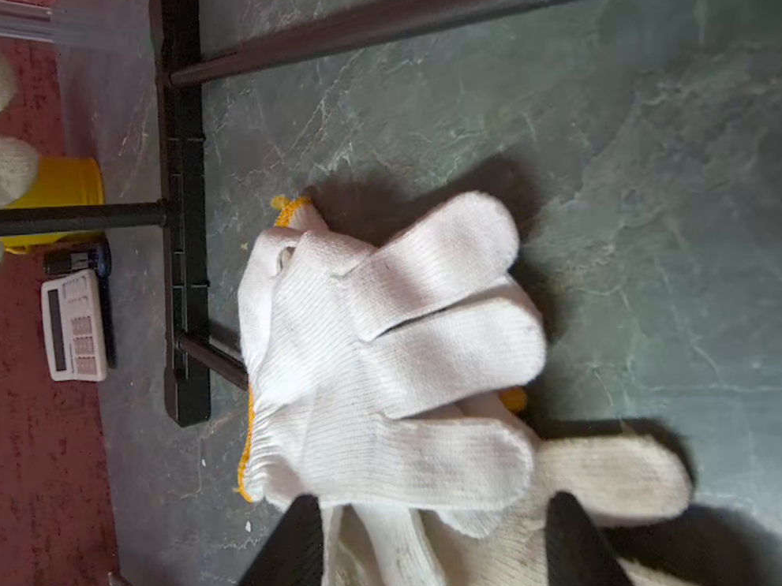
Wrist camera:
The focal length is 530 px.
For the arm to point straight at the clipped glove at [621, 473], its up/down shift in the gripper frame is 6 centimetres down.
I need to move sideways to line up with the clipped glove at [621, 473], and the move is 6 centimetres to the right.
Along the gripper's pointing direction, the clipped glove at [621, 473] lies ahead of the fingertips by 6 centimetres.
